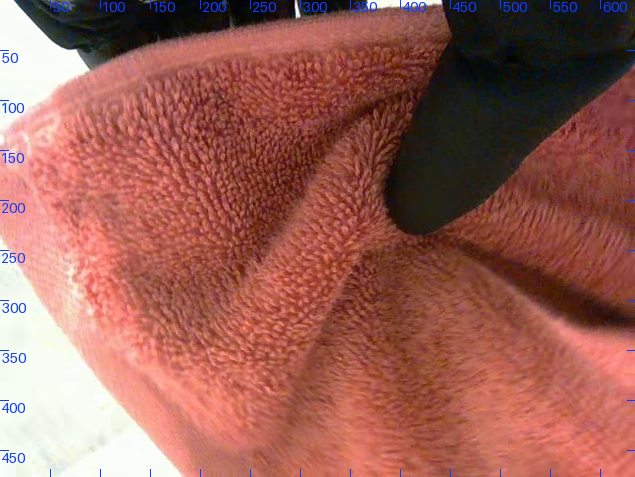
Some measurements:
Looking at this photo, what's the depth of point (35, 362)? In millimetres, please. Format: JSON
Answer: {"value_mm": 486}
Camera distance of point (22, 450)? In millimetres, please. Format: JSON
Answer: {"value_mm": 478}
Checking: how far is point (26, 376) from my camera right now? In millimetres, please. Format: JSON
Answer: {"value_mm": 482}
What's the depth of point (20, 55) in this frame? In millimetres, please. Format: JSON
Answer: {"value_mm": 489}
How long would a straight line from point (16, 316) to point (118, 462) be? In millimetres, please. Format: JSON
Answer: {"value_mm": 225}
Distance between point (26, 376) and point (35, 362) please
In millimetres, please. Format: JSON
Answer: {"value_mm": 18}
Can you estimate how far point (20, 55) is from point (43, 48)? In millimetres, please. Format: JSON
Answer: {"value_mm": 27}
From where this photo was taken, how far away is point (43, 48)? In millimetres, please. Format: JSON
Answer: {"value_mm": 499}
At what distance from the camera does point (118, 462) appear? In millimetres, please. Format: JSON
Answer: {"value_mm": 496}
